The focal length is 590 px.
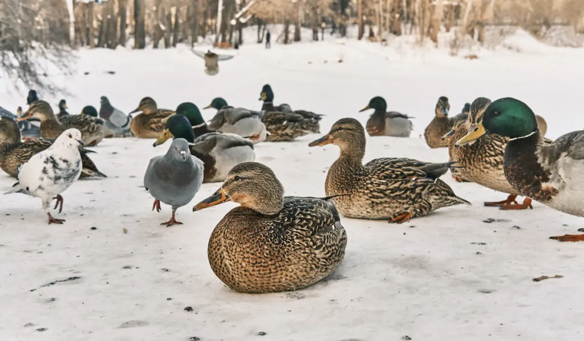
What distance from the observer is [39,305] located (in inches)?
113

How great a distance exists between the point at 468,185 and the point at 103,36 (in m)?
37.0

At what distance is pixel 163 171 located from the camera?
4250mm

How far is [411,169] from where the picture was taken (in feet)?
14.3

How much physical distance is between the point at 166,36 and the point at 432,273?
3227 cm

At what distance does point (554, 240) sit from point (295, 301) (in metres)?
1.90

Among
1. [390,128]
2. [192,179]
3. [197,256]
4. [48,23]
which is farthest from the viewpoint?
[48,23]

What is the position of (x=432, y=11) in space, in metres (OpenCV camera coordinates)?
(6.44, -7.32, 27.17)

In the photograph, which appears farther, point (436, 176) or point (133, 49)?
point (133, 49)

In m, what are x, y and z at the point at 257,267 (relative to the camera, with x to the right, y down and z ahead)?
(-0.17, 0.47, 2.86)

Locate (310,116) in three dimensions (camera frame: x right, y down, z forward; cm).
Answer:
(31, -91, 1002)

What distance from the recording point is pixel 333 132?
463 centimetres

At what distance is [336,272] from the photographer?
329cm

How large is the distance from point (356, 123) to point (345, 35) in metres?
34.1

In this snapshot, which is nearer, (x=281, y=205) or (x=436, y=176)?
(x=281, y=205)

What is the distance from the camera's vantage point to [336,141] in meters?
4.61

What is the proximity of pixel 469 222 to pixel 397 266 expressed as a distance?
1178mm

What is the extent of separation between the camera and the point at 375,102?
31.0ft

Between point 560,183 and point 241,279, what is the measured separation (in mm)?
2013

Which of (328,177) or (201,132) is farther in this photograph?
(201,132)

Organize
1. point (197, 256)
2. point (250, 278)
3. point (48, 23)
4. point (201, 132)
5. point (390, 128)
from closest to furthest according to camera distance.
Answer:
1. point (250, 278)
2. point (197, 256)
3. point (201, 132)
4. point (390, 128)
5. point (48, 23)

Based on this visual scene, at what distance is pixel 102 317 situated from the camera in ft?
8.86

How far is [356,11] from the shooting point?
42.3 meters
